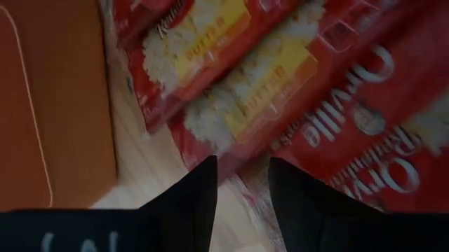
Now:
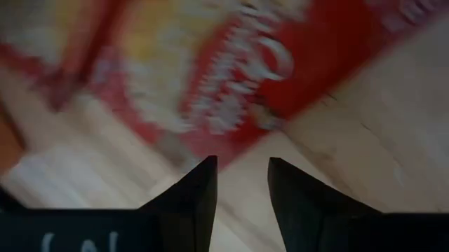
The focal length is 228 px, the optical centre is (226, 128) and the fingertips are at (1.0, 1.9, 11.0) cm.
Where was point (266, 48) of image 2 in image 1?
[398, 166]
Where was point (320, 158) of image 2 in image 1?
out of view
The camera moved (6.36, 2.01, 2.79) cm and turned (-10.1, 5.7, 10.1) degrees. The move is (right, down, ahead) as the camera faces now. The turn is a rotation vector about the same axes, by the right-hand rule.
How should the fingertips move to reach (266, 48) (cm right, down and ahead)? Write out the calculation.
Match in image 1: (398, 166)
Lens distortion: small
Corrected for the turn = (398, 166) rotated by (10.1, -5.7, -10.1) degrees = (365, 98)
Disparity in x = 365 - 266 = 99 px
Pixels from centre = 365 - 226 = 139 px
Depth = (focal length * move right - pixels from centre * move ahead) / disparity = (228 * 6.36 - 139 * 2.79) / 99 = (1450.08 - 387.81) / 99 = 1062.27 / 99 = 10.7 cm
Right of the camera = (x - centre x) * depth / focal length = (266 - 226) * 10.7 / 228 = 1.9 cm
Down from the camera = (y - centre y) * depth / focal length = (48 - 128) * 10.7 / 228 = -3.8 cm
Offset = (right, down, depth) - fingertips = (1.9, -3.8, 10.7) - (1.0, 1.9, 11.0) = (0.9, -5.7, -0.3) cm
Between the fingers? no
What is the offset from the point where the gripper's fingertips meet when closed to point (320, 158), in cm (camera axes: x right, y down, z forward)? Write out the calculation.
Match in image 1: out of view, so can't triangulate
Depth by eye ~ 12.3 cm
Right of the camera = (x - centre x) * depth / focal length = (320 - 226) * 12.3 / 228 = 5.1 cm
Down from the camera = (y - centre y) * depth / focal length = (158 - 128) * 12.3 / 228 = 1.6 cm
Offset = (right, down, depth) - fingertips = (5.1, 1.6, 12.3) - (1.0, 1.9, 11.0) = (4.1, -0.3, 1.3) cm
Between the fingers? maybe
